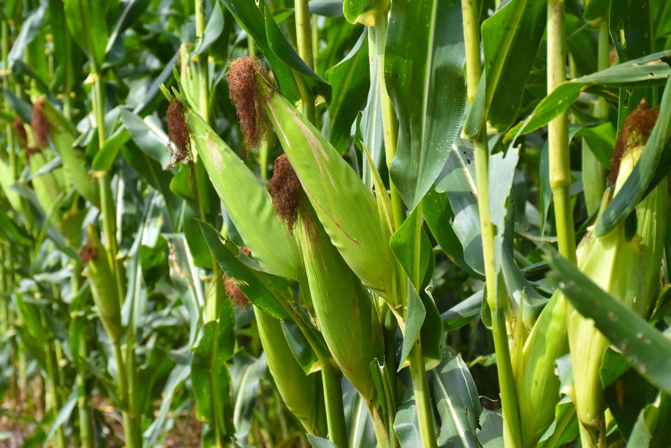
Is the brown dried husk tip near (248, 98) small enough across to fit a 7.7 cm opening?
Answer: Yes
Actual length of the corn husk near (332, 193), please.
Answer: I make the corn husk near (332, 193) about 24.8 cm.
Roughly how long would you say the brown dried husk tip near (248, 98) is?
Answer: 9.2 cm end to end.
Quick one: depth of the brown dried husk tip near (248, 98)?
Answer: That's 89.5 cm.
